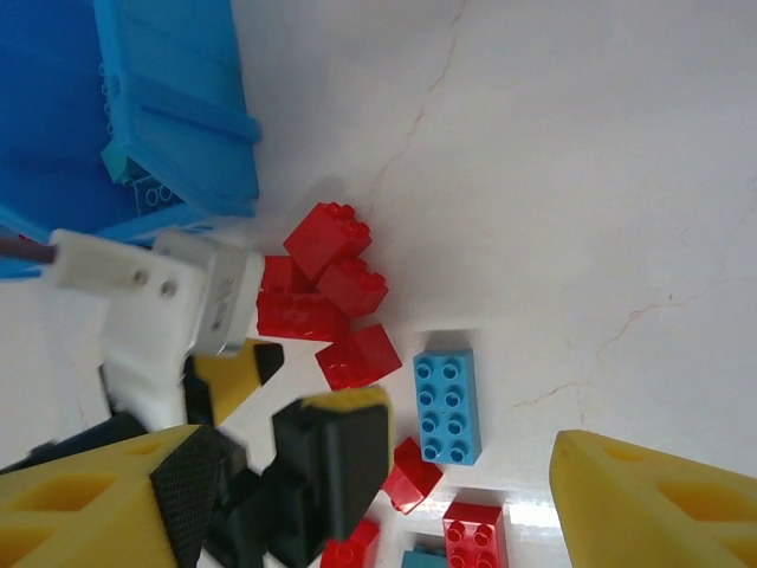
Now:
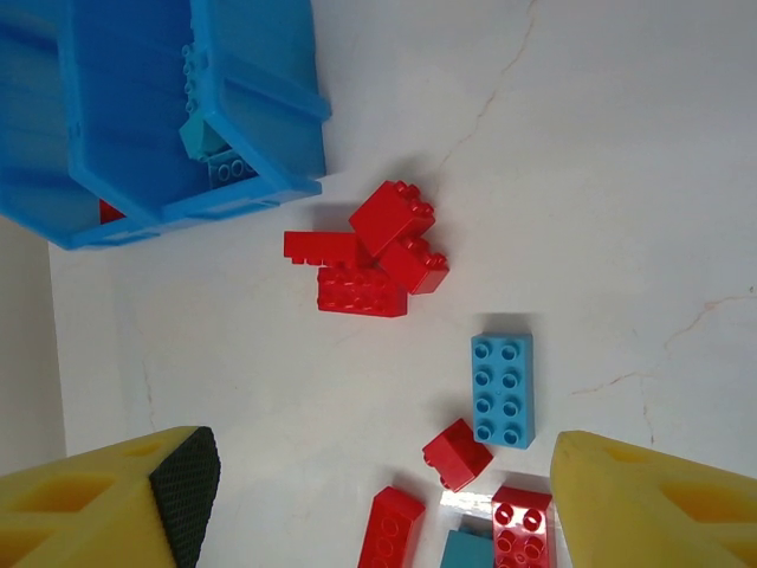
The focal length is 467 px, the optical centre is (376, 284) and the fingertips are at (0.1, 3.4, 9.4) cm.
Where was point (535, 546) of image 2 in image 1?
[487, 560]
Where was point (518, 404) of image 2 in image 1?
[462, 421]
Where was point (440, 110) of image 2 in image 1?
[371, 128]
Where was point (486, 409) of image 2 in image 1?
[432, 428]
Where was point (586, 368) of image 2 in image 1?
[525, 381]
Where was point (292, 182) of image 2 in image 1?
[222, 207]
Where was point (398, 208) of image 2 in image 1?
[332, 230]
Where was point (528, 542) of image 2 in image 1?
[480, 557]
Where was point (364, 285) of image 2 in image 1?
[304, 309]
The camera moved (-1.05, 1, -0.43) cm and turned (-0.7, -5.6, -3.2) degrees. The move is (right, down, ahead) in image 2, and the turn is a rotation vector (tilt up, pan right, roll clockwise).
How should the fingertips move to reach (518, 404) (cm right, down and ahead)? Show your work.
Same point in image 1: (462, 421)
Lens distortion: small
With the camera's turn undone = (462, 421) rotated by (0.7, 5.6, 3.2) degrees = (502, 424)
Shift in y = 424 − 404 = 20 px
Pixels from centre = 424 − 284 = 140 px
Depth = (focal length × move down − pixels from centre × move ahead) / shift = (467 × 1 − 140 × (-0.43)) / 20 = (467 − (-60.2)) / 20 = 527.2 / 20 = 26.4 cm
Right of the camera = (x − centre x) × depth / focal length = (518 − 376) × 26.4 / 467 = 8.0 cm
Down from the camera = (y − centre y) × depth / focal length = (404 − 284) × 26.4 / 467 = 6.8 cm
Offset = (right, down, depth) − fingertips = (8.0, 6.8, 26.4) − (0.1, 3.4, 9.4) = (7.9, 3.4, 17.0) cm
Is that point where the fingertips would close? no
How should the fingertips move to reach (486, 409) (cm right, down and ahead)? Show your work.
Same point in image 1: (432, 428)
Lens distortion: small
With the camera's turn undone = (432, 428) rotated by (0.7, 5.6, 3.2) degrees = (471, 428)
Shift in y = 428 − 409 = 19 px
Pixels from centre = 428 − 284 = 144 px
Depth = (focal length × move down − pixels from centre × move ahead) / shift = (467 × 1 − 144 × (-0.43)) / 19 = (467 − (-61.92)) / 19 = 528.92 / 19 = 27.8 cm
Right of the camera = (x − centre x) × depth / focal length = (486 − 376) × 27.8 / 467 = 6.5 cm
Down from the camera = (y − centre y) × depth / focal length = (409 − 284) × 27.8 / 467 = 7.4 cm
Offset = (right, down, depth) − fingertips = (6.5, 7.4, 27.8) − (0.1, 3.4, 9.4) = (6.4, 4.0, 18.4) cm
Is that point where the fingertips would close? no
